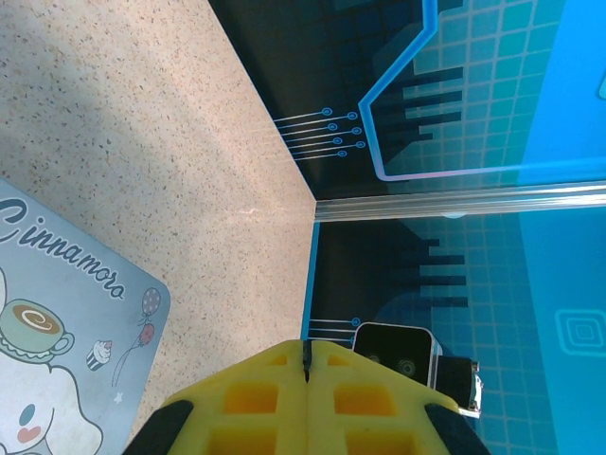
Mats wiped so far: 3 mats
What's the length of the vector from the spot at (x=305, y=358) to the point at (x=472, y=120)?
=> 630 mm
What's the distance from my viewpoint to the point at (x=447, y=314)?
=> 693 mm
Length of the straight line joining the point at (x=447, y=314) and the point at (x=137, y=194)?
=> 591 mm
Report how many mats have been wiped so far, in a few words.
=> 3 mats
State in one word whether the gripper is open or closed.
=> closed
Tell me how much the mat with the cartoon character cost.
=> can't tell from the photo
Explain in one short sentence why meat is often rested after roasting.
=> Resting helps the meat keep its juices when it is cut.
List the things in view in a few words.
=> cartoon mat, speckled surface, blue patterned panels, black device, yellow gripper
